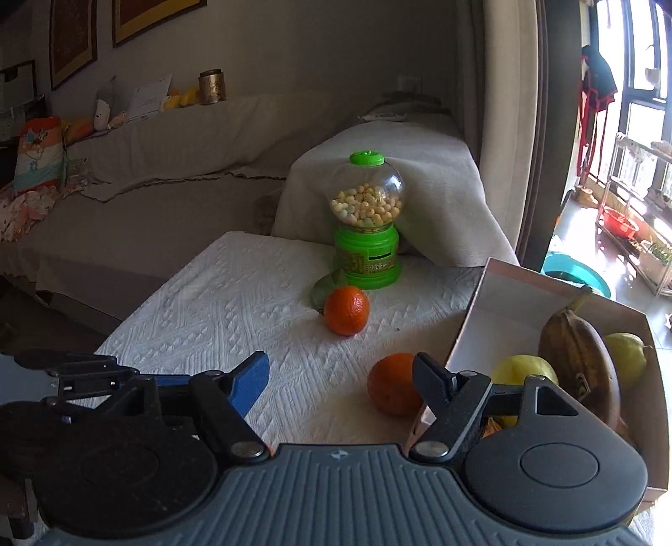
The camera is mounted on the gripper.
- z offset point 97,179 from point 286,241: 76.9 centimetres
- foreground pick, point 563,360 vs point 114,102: point 563,360
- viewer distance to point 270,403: 24.1 centimetres
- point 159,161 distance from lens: 109.6 centimetres
